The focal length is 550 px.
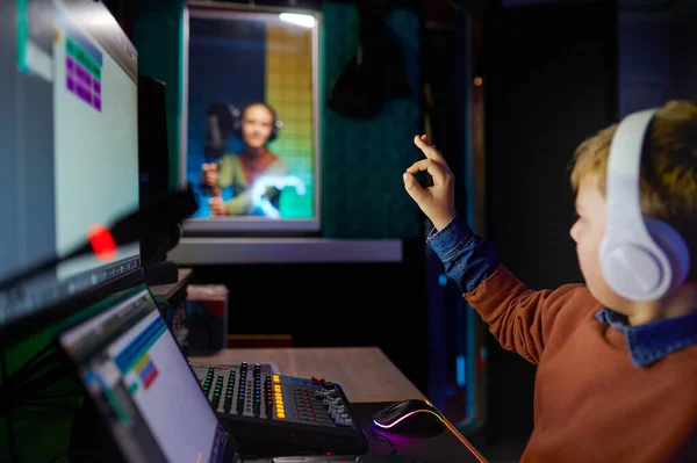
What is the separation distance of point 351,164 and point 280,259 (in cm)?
55

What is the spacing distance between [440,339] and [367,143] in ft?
3.19

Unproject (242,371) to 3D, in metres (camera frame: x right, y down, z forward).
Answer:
(-0.20, 0.27, 1.05)

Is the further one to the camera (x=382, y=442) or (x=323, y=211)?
(x=323, y=211)

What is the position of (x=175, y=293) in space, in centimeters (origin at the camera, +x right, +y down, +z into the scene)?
(-46, 17, 148)

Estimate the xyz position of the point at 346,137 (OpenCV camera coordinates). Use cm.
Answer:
(-1, -44, 257)

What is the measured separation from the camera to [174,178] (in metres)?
2.43

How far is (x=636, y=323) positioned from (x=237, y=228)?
2.12 meters

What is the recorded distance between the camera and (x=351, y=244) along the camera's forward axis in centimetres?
249

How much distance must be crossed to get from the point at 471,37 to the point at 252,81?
3.31 feet

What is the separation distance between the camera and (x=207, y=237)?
2.54 meters

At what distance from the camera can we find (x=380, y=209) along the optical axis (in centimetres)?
258

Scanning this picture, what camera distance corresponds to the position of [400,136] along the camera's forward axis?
8.43 ft

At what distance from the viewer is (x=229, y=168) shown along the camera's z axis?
2.52 m

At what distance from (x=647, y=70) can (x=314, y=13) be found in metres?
1.71

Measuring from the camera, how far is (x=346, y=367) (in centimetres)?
151

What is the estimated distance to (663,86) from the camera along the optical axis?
1.12 metres

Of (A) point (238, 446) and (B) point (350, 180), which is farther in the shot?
(B) point (350, 180)

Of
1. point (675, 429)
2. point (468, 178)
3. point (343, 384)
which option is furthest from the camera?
point (468, 178)

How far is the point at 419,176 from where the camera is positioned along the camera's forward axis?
3.02 feet

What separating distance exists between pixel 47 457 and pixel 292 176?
1858mm

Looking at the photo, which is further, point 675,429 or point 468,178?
point 468,178

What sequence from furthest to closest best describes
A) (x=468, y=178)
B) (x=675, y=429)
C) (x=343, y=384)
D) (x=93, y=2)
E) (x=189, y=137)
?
(x=189, y=137), (x=468, y=178), (x=343, y=384), (x=93, y=2), (x=675, y=429)
